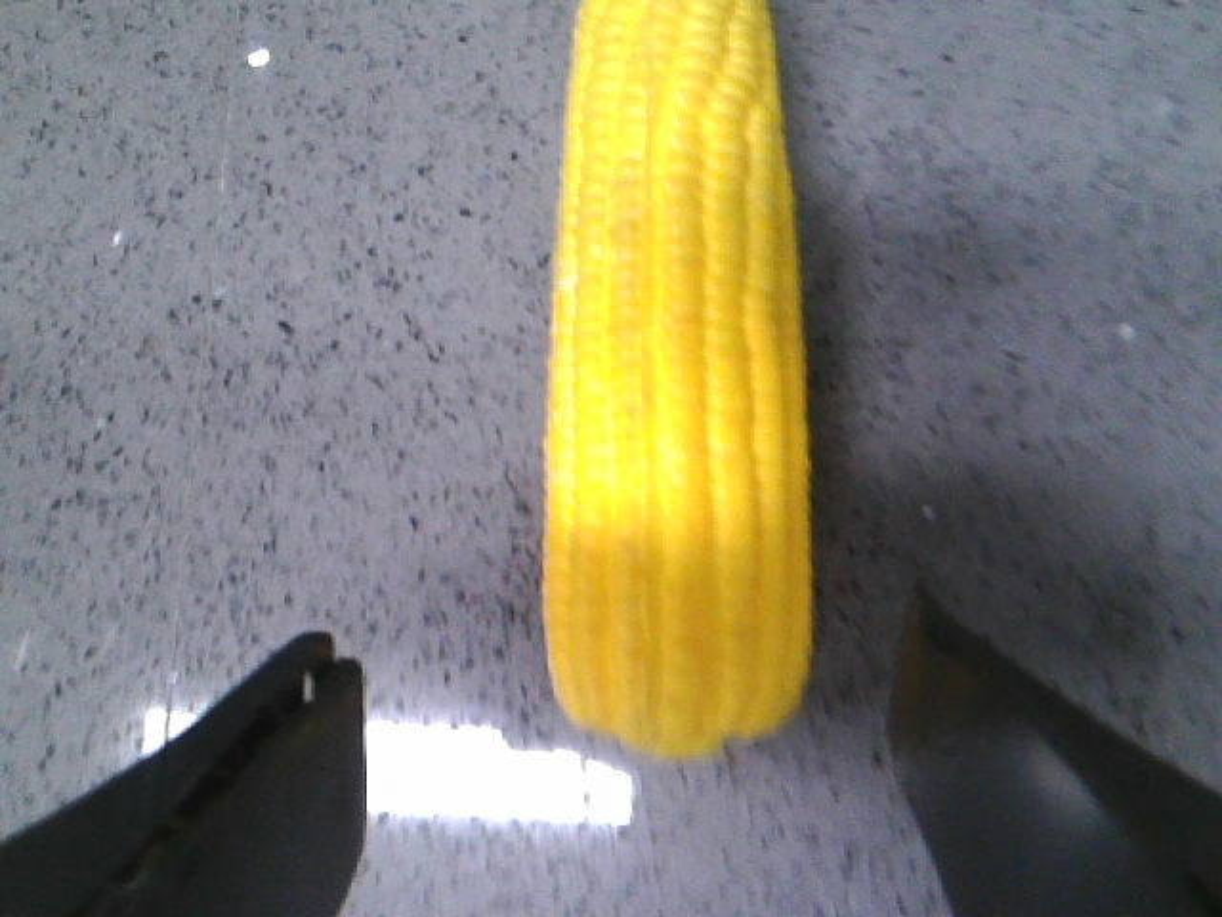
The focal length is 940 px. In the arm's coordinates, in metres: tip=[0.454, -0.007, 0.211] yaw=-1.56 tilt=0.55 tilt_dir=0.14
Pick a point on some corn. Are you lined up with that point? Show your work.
Corn: pixel (676, 568)
Going straight down, the gripper lands at: (650, 671)
Gap right in the picture ≈ 0.005 m
Gap up in the picture ≈ 0.017 m
Picture right, in the arm's axes = (cos(yaw), sin(yaw)) = (cos(-1.56), sin(-1.56)) = (0.011, -1.000)
Picture up, in the arm's axes = (-sin(yaw), cos(yaw)) = (1.000, 0.011)
Move = gap right × picture right + gap up × picture up = 0.005 × (0.011, -1.000) + 0.017 × (1.000, 0.011) = (0.017, -0.005) m
Target = tip + move = (0.454, -0.007) + (0.017, -0.005) = (0.471, -0.012) m
Length of the move = √(0.017² + (-0.005)²) = 0.018 m
Lined up (within 0.02 m)? 0.018 < 0.02, so yes
